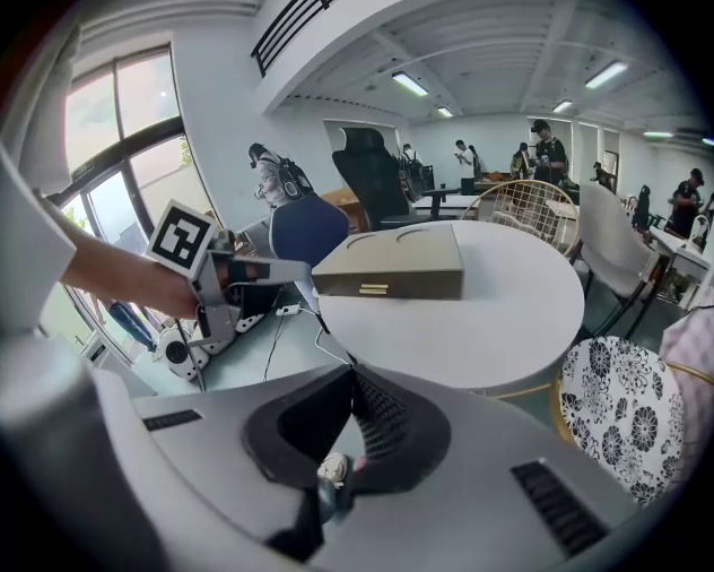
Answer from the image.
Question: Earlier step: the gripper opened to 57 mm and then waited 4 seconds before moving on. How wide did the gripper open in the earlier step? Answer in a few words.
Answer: 57 mm

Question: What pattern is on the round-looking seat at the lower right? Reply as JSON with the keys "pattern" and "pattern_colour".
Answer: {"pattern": "floral", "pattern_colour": "black"}

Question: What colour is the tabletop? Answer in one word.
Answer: White

Question: Based on this photo, what's the distance between the box at pixel (392, 269) and the point at (330, 209)? Report lengths in meters. Return JSON.
Answer: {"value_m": 0.81}

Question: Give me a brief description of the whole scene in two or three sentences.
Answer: The view looks out over a gripper in a bright indoor workspace, with a round table holding a closed case just ahead. Assorted chairs stand around the table, and several people are standing in the background. Tall windows let in daylight on the left.

